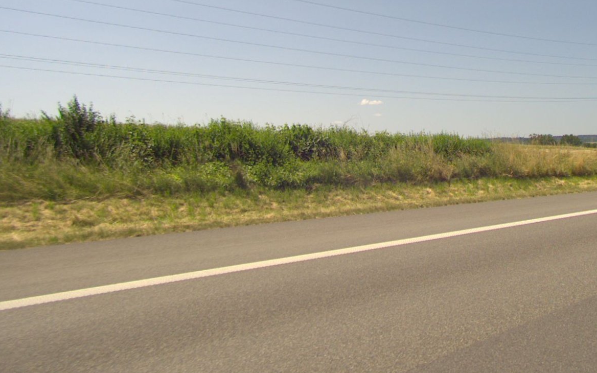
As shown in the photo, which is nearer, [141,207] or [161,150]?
[141,207]

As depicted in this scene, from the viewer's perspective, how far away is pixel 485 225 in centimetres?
1031

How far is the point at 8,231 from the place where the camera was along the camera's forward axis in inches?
418

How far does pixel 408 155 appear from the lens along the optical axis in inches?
775

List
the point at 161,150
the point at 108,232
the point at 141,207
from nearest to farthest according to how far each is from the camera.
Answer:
the point at 108,232
the point at 141,207
the point at 161,150

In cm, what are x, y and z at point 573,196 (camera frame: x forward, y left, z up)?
(1689, -963, -37)

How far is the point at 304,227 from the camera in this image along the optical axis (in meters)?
10.4

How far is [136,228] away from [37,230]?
200 centimetres

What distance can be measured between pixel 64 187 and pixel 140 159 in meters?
2.23

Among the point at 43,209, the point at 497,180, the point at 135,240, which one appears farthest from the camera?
the point at 497,180

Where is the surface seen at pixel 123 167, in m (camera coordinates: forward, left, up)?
(13.84, 4.48, 0.50)

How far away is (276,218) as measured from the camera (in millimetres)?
11669

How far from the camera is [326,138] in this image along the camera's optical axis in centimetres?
1843

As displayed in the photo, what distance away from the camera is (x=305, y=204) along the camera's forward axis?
14.7m

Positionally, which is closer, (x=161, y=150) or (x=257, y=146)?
(x=161, y=150)

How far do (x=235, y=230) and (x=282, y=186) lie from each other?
542cm

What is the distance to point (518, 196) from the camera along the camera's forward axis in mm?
16713

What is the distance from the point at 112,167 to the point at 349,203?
21.7ft

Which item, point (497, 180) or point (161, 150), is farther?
point (497, 180)

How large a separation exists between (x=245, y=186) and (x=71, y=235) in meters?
5.91

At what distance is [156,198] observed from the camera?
43.4 ft

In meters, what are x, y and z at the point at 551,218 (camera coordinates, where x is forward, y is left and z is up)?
(11.14, -5.81, -0.72)

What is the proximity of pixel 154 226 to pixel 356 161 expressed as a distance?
904 centimetres
